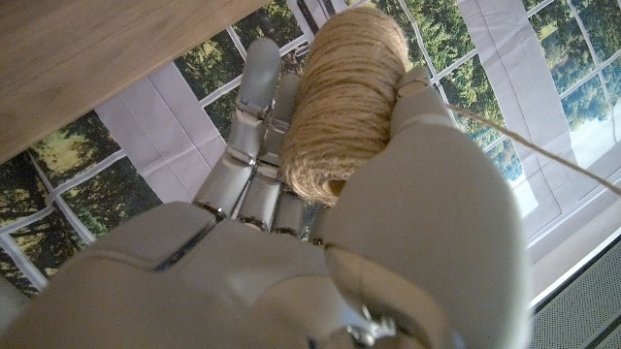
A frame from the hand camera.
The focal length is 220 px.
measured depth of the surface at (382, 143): 9.2cm.
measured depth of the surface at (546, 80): 52.0cm.
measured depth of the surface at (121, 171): 39.0cm.
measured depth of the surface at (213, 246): 6.3cm.
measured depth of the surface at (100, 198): 38.6cm.
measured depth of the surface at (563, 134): 54.4cm.
